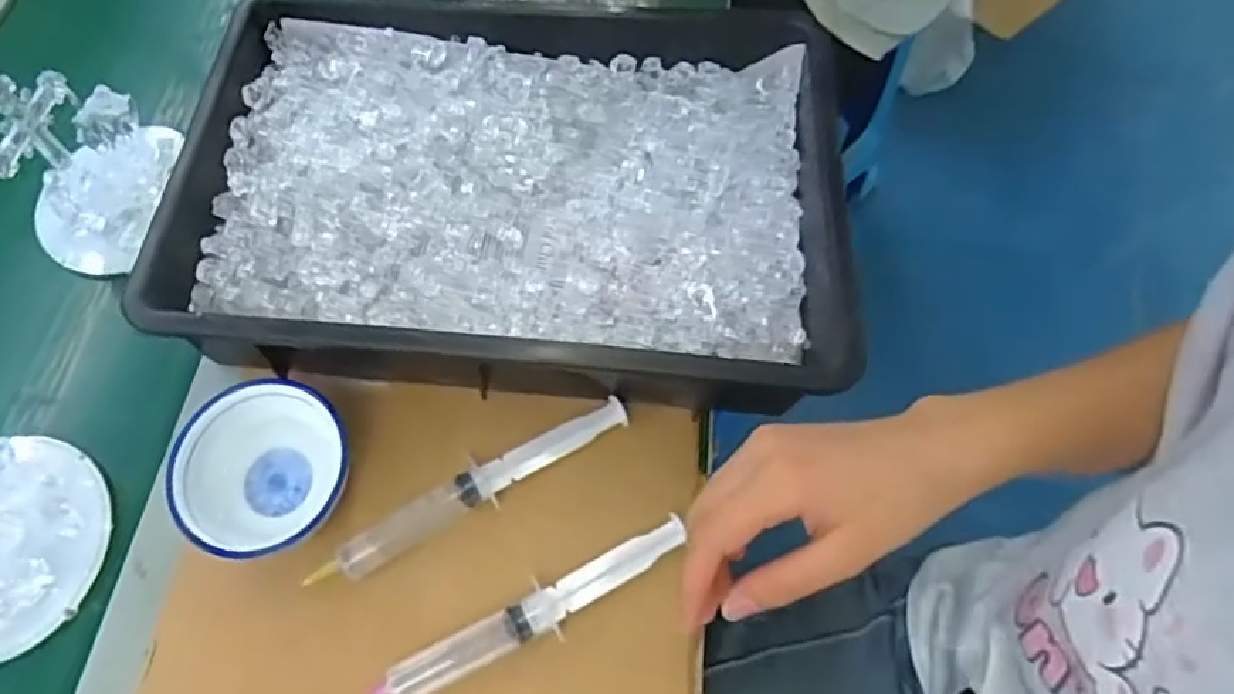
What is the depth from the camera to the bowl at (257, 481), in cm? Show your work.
Edge pixels: (165, 470), (349, 470)
Actual size across the view ≈ 10.9 cm
Apparent size = 349 - 165 = 184 px
Focal length ≈ 800 px
Distance = focal length * actual size / apparent size = 800 * 10.9 / 184 = 47.4 cm
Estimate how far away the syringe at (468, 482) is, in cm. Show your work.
Edge pixels: (308, 586), (621, 402)
Actual size across the view ≈ 21.5 cm
Apparent size = sqrt((621 - 308)^2 + (586 - 402)^2) = 363 px
Distance = focal length * actual size / apparent size = 800 * 21.5 / 363 = 47.4 cm
